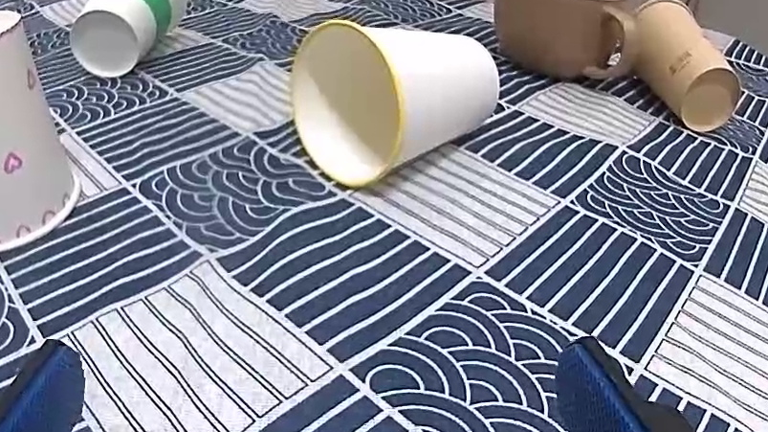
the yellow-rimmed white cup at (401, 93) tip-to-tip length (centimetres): 10
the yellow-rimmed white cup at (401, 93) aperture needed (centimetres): 7
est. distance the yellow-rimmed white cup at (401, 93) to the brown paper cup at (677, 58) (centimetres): 23
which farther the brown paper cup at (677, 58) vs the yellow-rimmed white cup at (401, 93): brown paper cup
